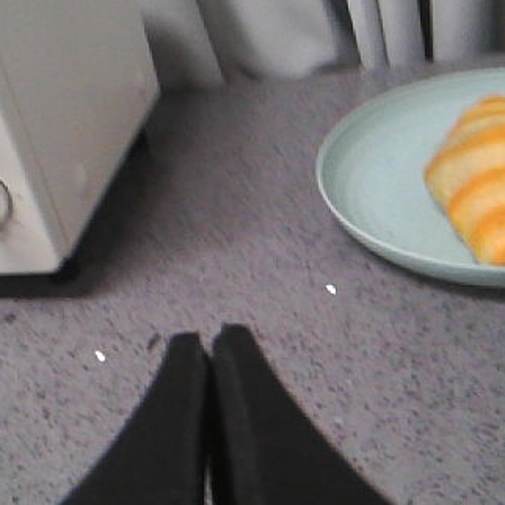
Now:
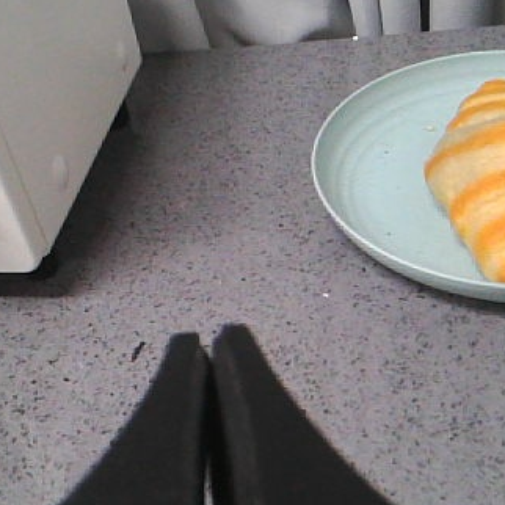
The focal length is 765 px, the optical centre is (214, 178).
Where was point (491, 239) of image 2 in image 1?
[485, 229]
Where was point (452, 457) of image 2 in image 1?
[449, 424]
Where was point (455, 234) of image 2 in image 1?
[452, 229]
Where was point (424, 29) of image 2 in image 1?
[428, 61]
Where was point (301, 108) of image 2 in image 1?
[310, 131]
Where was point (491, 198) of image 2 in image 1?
[483, 191]
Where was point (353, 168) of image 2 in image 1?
[358, 179]
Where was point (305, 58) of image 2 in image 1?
[313, 88]
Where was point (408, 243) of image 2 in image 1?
[409, 242]
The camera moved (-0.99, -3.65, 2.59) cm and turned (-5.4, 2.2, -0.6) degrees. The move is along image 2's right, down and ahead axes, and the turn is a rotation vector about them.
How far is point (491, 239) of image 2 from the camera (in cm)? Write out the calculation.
Match in image 1: (485, 229)
Lens distortion: small
Corrected for the turn = (485, 229) rotated by (5.4, -2.2, 0.6) degrees = (452, 159)
Disparity in y = 159 − 239 = -80 px
Pixels from centre = 159 − 178 = -19 px
Depth = (focal length × move down − pixels from centre × move ahead) / disparity = (765 × (-3.65) − (-19) × 2.59) / (-80) = (-2792.25 − (-49.21)) / (-80) = -2743.04 / (-80) = 34.3 cm
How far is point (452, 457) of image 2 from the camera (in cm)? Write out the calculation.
Match in image 1: (449, 424)
Lens distortion: small
Corrected for the turn = (449, 424) rotated by (5.4, -2.2, 0.6) degrees = (410, 347)
Disparity in y = 347 − 457 = -110 px
Pixels from centre = 347 − 178 = 169 px
Depth = (focal length × move down − pixels from centre × move ahead) / disparity = (765 × (-3.65) − 169 × 2.59) / (-110) = (-2792.25 − 437.71) / (-110) = -3229.96 / (-110) = 29.4 cm
